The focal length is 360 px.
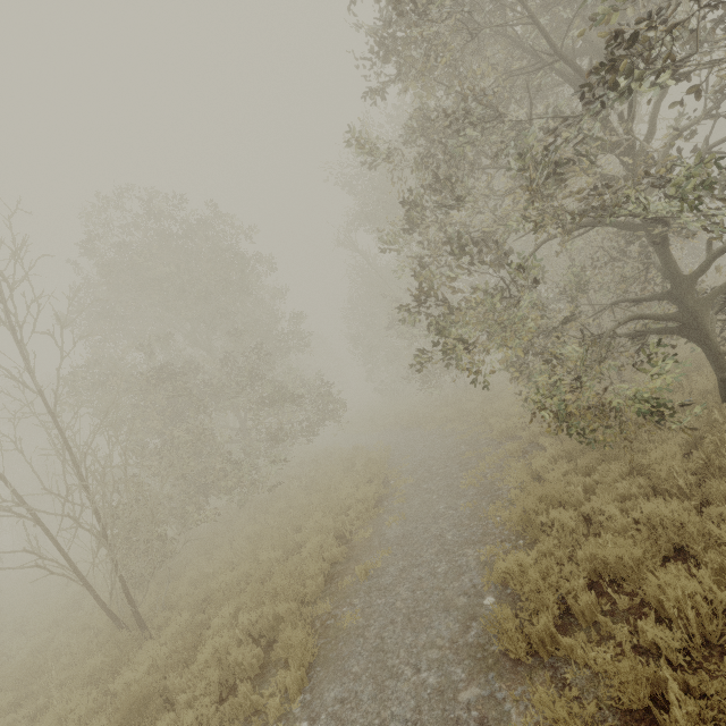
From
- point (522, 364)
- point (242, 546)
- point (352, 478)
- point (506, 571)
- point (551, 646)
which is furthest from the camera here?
point (352, 478)

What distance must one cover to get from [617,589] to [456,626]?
2.16m

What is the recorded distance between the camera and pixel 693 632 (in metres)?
3.56

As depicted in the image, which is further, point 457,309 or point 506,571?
point 457,309

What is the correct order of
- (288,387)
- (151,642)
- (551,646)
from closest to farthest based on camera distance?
(551,646)
(151,642)
(288,387)

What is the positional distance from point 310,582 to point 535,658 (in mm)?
4518

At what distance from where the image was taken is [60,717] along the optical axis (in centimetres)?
612

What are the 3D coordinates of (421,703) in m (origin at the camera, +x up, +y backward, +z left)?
(-3.96, -4.21, -0.68)

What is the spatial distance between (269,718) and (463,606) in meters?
2.99

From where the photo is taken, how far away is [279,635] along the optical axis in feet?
19.5

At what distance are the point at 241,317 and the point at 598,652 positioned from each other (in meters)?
18.0

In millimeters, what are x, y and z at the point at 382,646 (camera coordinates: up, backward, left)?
(-4148, -5320, -291)

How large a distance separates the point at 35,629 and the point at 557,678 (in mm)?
14115

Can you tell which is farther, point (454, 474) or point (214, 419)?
point (214, 419)

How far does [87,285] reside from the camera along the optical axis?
1769 cm

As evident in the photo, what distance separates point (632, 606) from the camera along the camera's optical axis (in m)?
4.36

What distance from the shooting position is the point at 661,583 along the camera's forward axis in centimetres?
378

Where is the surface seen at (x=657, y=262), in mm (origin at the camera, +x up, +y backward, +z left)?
(2230, -8062, -6538)

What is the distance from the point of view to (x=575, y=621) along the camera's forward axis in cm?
446

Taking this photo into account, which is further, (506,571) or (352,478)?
(352,478)

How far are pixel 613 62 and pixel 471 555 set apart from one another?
7108mm

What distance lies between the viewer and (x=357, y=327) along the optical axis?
3092 centimetres

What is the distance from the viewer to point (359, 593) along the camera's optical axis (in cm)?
682
